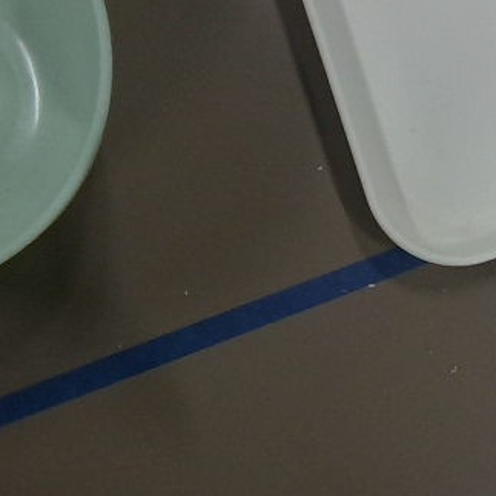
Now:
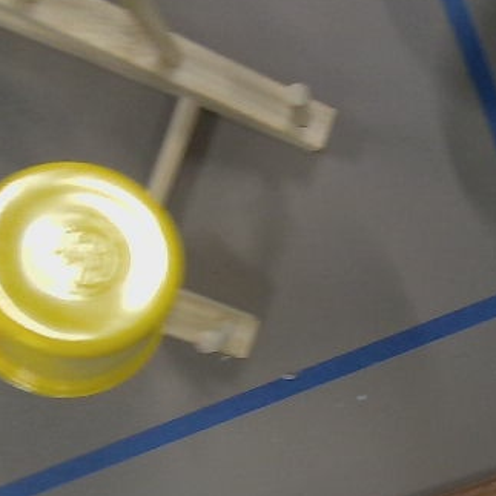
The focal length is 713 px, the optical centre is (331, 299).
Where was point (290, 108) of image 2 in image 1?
out of view
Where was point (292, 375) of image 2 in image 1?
out of view
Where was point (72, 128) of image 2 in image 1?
out of view
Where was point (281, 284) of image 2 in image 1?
out of view
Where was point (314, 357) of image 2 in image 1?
out of view
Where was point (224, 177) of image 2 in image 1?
out of view
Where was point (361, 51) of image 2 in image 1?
out of view
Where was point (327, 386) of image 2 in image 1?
out of view
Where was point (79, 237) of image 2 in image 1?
out of view
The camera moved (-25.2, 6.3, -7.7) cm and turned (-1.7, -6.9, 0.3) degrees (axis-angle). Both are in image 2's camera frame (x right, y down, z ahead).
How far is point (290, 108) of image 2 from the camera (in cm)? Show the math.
Same point in image 1: out of view, so can't triangulate
Estimated depth: about 30.8 cm
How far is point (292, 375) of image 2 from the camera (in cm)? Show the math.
Same point in image 1: out of view, so can't triangulate
Estimated depth: about 34.4 cm
